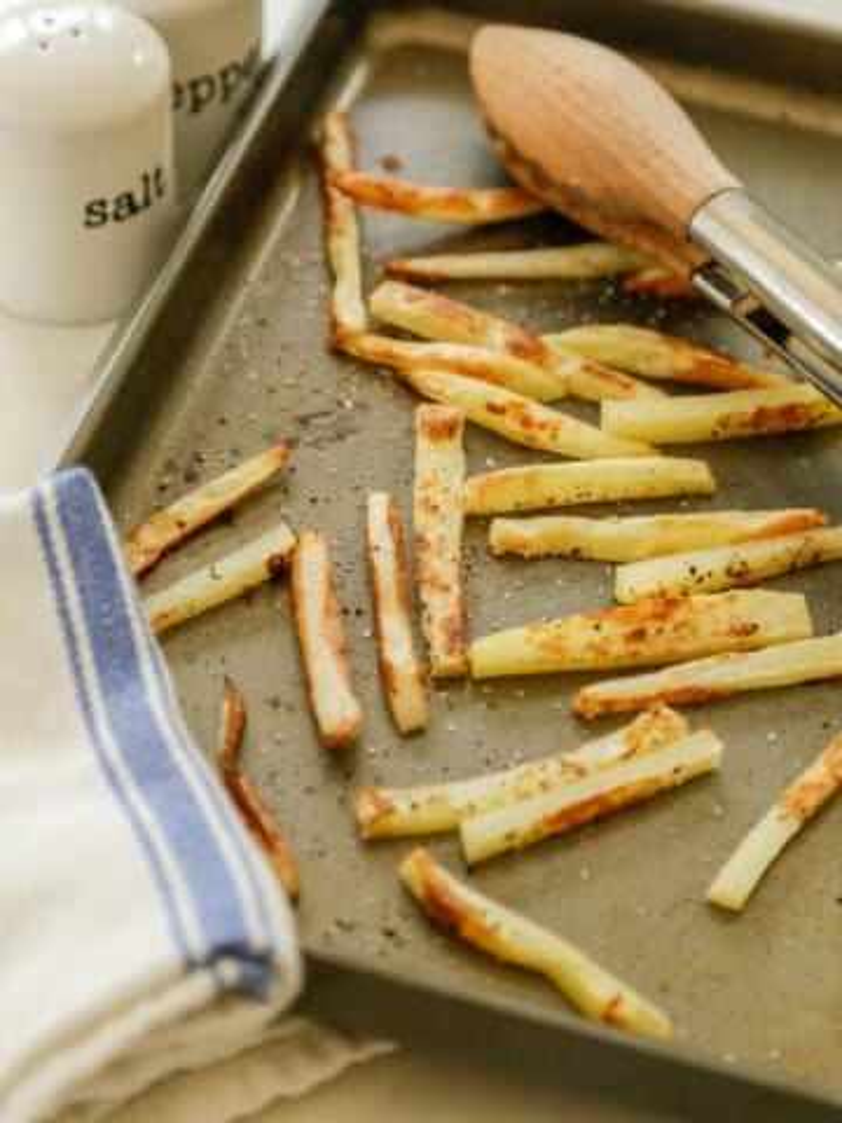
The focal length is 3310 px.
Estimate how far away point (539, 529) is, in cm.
82.9
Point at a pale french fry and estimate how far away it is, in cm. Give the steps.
Location: (644, 635)
Opposite edges: (468, 658), (808, 611)
Apparent span = √((808 - 468)² + (658 - 611)²) = 343 px
Physical span ≈ 8.3 cm
Depth = focal length · physical span / apparent span = 3310 · 8.3 / 343 = 80.1 cm
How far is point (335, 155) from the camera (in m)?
0.937
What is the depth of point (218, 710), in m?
0.790
